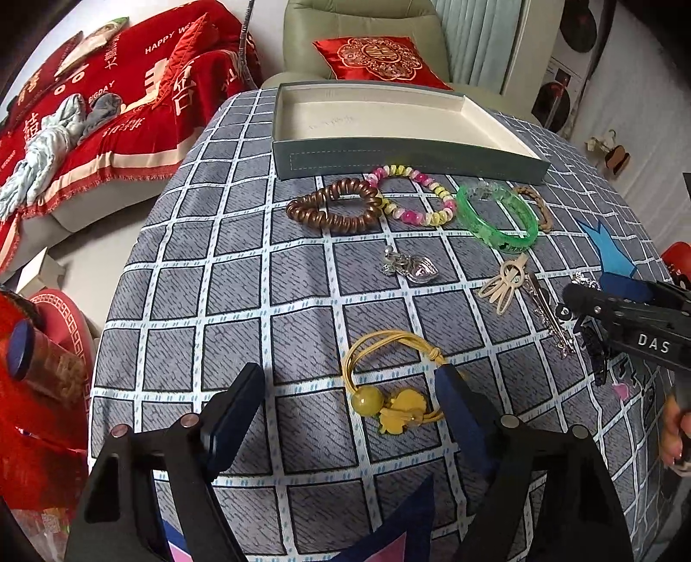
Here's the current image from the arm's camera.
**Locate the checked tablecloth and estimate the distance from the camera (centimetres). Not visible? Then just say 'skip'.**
241,298, 14 cm

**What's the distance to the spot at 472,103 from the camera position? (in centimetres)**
30

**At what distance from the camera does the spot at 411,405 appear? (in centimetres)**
10

